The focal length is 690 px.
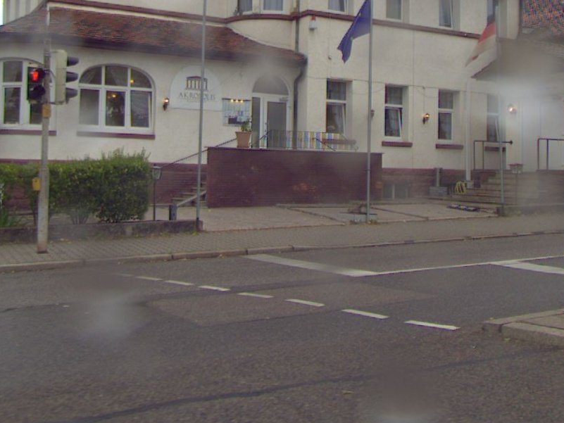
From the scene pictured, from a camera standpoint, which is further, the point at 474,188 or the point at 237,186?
the point at 474,188

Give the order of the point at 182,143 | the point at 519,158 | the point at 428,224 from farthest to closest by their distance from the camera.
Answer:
the point at 519,158 > the point at 182,143 > the point at 428,224

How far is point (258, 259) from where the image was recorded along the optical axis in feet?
34.4

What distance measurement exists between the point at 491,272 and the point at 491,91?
1837 centimetres

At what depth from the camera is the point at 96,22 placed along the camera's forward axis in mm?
18508

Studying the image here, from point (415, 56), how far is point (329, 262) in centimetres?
1519

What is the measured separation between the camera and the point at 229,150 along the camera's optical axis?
18282 mm

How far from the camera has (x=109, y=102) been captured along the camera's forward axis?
742 inches

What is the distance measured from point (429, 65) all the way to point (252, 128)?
22.6ft

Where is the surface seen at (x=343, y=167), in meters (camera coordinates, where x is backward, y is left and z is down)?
(-20.22, -1.74, -1.23)

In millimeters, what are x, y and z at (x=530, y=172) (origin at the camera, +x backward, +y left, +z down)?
(-20790, -7128, -1132)

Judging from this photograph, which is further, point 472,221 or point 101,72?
point 101,72

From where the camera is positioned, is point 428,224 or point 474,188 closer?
point 428,224

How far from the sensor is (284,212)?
53.5 feet

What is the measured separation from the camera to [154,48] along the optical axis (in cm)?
1912

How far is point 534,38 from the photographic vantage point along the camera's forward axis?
21.3 m

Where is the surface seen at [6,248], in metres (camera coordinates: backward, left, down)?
(-11.02, 4.48, 0.58)

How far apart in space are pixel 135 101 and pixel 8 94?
13.4 feet

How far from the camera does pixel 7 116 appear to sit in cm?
1775

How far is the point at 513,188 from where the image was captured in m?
20.4

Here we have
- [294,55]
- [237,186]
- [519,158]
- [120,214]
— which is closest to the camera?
[120,214]

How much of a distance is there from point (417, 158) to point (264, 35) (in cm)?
658

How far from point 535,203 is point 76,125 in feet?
41.0
